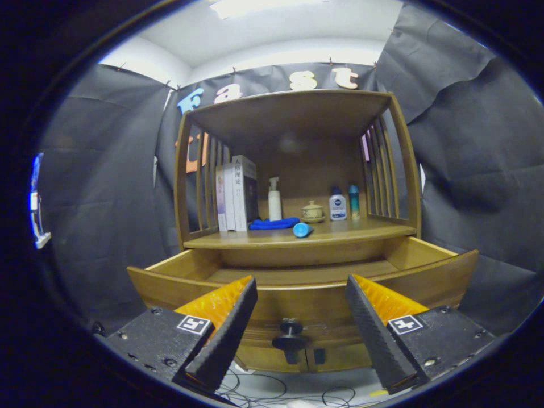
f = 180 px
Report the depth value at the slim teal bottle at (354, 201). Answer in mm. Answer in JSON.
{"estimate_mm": 635}
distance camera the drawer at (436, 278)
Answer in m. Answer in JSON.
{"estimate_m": 0.12}
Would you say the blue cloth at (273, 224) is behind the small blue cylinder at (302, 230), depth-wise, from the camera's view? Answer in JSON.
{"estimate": true}
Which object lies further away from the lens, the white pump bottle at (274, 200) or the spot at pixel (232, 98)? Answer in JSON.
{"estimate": "spot at pixel (232, 98)"}
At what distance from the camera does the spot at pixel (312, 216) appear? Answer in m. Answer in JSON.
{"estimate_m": 0.61}
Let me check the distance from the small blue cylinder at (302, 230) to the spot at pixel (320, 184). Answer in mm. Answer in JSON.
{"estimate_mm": 356}
